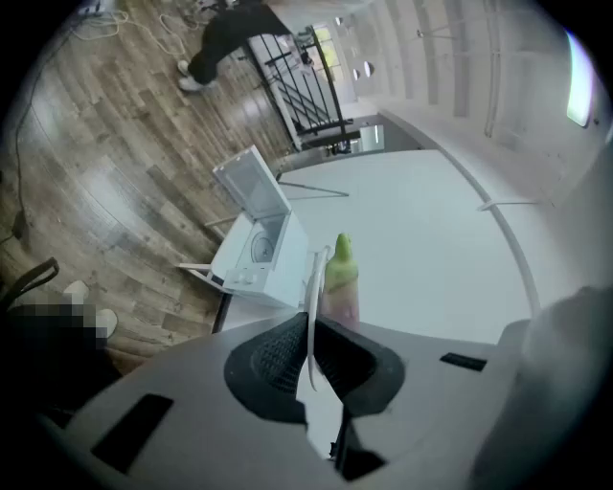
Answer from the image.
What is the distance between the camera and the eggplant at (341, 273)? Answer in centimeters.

roughly 11.0 centimeters

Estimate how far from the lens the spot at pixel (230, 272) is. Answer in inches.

roughly 23.2 inches

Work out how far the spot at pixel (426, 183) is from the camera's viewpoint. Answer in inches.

roughly 39.0 inches

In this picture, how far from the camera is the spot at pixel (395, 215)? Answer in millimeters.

roughly 915 millimeters

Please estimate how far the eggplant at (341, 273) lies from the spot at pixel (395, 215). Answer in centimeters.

roughly 101.9 centimeters

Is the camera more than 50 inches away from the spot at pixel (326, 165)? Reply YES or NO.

YES

